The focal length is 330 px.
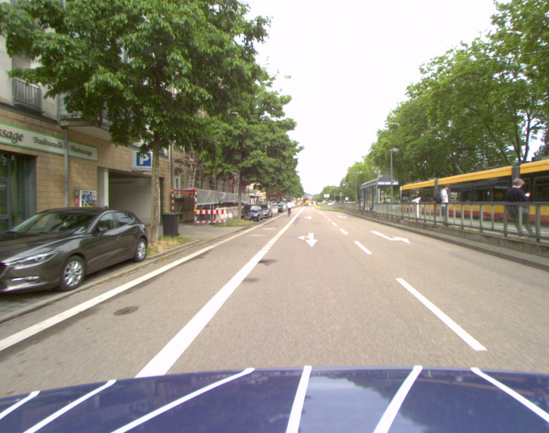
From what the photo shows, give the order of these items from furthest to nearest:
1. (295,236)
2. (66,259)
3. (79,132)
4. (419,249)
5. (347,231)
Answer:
1. (347,231)
2. (295,236)
3. (79,132)
4. (419,249)
5. (66,259)

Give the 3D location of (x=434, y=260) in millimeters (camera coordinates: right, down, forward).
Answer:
(4332, 1204, 8455)

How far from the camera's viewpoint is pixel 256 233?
18212mm

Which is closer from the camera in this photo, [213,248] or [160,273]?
[160,273]

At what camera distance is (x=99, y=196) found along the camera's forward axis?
15631 millimetres

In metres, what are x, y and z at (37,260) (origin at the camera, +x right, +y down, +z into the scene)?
(-3.82, 0.70, 5.83)

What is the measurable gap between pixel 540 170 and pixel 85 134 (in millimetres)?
19992

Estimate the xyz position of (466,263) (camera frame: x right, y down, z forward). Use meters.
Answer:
(4.91, 1.21, 7.89)

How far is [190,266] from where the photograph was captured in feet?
29.9

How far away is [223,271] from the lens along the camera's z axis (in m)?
8.19

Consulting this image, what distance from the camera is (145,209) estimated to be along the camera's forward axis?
70.5 feet

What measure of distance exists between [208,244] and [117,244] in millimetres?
6025

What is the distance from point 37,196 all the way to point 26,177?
71 centimetres

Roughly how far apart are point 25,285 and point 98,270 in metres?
2.83

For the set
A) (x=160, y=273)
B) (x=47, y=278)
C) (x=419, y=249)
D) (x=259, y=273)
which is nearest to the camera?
(x=47, y=278)

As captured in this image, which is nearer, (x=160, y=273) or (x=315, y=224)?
(x=160, y=273)

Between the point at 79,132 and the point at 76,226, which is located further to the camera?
the point at 79,132

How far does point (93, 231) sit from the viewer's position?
28.5 feet

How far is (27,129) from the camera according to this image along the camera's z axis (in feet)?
37.1

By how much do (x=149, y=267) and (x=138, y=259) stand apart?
381 millimetres

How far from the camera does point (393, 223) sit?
763 inches

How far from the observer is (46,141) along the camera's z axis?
39.5 ft

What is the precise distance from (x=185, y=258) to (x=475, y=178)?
63.9 feet
